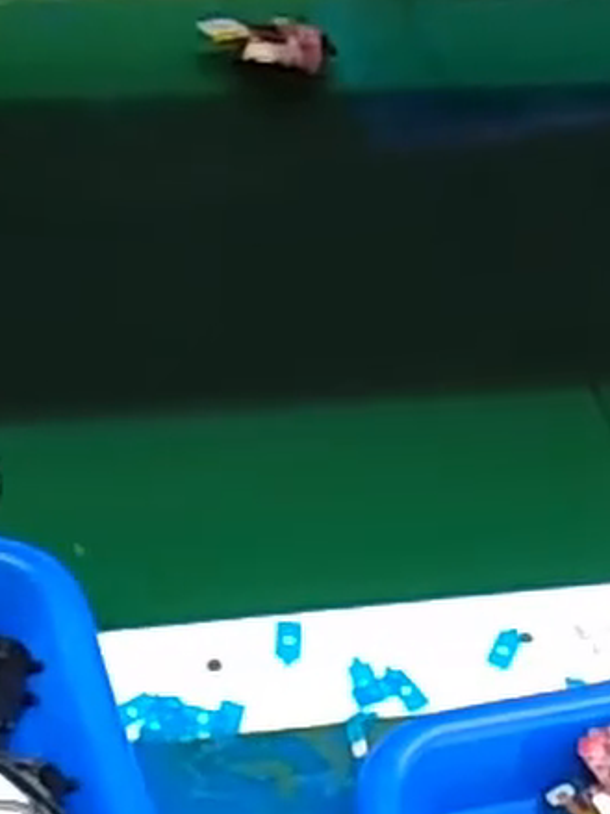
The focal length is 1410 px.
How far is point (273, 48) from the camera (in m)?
0.652
